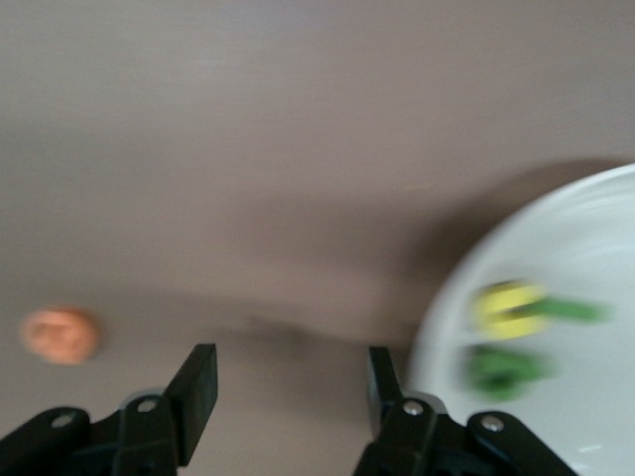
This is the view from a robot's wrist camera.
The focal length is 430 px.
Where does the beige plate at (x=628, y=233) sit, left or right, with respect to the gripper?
right

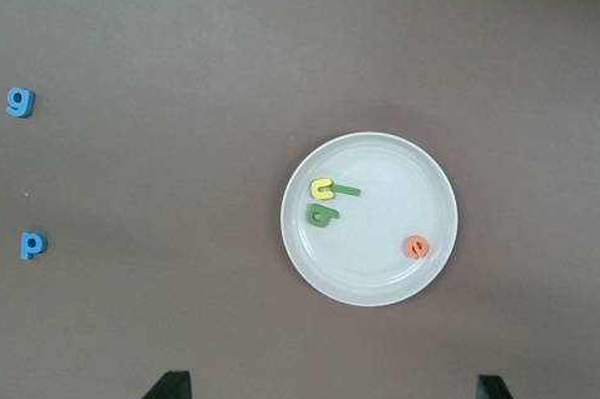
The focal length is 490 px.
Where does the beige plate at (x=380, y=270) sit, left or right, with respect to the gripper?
right

